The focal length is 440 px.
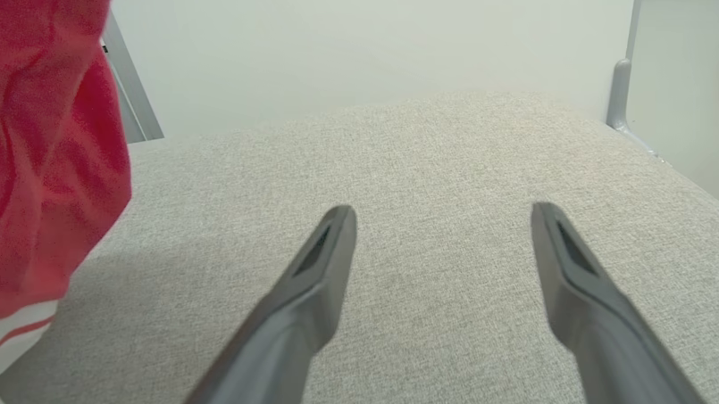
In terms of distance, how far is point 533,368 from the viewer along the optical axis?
210mm

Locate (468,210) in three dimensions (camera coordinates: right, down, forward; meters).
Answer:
(0.078, 0.007, 0.310)

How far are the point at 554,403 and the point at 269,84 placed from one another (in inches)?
29.49

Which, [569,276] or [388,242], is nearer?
[569,276]

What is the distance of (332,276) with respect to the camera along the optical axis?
0.091m

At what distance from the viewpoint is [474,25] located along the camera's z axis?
0.818 metres

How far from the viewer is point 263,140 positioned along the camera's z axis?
461 mm

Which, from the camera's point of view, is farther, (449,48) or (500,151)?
(449,48)

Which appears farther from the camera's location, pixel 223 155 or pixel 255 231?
pixel 223 155

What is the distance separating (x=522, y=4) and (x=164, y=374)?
845 mm

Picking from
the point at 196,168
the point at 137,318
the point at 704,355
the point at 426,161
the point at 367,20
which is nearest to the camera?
the point at 704,355

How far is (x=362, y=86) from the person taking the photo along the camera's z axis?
0.855m

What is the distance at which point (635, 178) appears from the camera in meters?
0.325

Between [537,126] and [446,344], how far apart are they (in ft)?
0.897

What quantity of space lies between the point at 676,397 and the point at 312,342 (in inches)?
2.34

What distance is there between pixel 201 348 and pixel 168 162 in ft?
0.786

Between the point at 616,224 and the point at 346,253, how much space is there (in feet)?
0.831

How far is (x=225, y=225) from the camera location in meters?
0.333

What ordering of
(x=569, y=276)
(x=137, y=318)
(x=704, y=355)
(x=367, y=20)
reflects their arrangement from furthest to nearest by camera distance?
(x=367, y=20) → (x=137, y=318) → (x=704, y=355) → (x=569, y=276)

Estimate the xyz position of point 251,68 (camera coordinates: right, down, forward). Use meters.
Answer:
(-0.190, -0.240, 0.813)

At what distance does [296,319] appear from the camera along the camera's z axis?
8.1 cm

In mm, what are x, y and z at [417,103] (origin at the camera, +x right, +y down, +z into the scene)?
(68, -116, 509)

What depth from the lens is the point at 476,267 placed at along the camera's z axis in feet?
0.871
